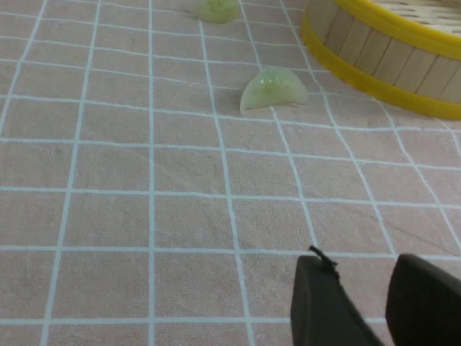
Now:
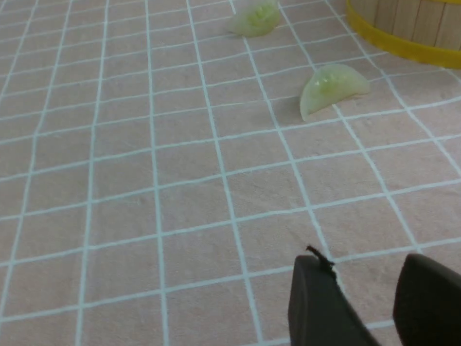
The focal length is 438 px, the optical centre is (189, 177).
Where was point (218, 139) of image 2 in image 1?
[153, 110]
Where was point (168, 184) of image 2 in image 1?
[90, 141]
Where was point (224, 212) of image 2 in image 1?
[144, 182]
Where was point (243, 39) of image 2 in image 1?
[199, 21]
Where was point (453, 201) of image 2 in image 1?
[359, 219]
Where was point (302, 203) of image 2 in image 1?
[223, 191]
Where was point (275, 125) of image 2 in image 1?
[213, 112]
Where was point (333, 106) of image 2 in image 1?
[271, 108]
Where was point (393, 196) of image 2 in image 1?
[307, 203]
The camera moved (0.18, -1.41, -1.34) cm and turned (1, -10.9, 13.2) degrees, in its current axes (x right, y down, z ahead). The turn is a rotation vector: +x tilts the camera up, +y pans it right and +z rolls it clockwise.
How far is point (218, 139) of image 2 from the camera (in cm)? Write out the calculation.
In image 1: (153, 110)
Lens distortion: small
With the camera's turn undone = (153, 110) rotated by (-1, 10.9, -13.2) degrees = (222, 118)
Disparity in y = 118 - 139 = -21 px
Pixels from centre = 118 - 177 = -59 px
Depth = (focal length * move down - pixels from centre * move ahead) / disparity = (438 * (-1.41) - (-59) * (-1.34)) / (-21) = (-617.58 - 79.06) / (-21) = -696.64 / (-21) = 33.2 cm
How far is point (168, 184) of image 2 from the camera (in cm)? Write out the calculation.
In image 1: (90, 141)
Lens distortion: small
With the camera's turn undone = (90, 141) rotated by (-1, 10.9, -13.2) degrees = (170, 163)
Disparity in y = 163 - 184 = -21 px
Pixels from centre = 163 - 177 = -14 px
Depth = (focal length * move down - pixels from centre * move ahead) / disparity = (438 * (-1.41) - (-14) * (-1.34)) / (-21) = (-617.58 - 18.76) / (-21) = -636.34 / (-21) = 30.3 cm
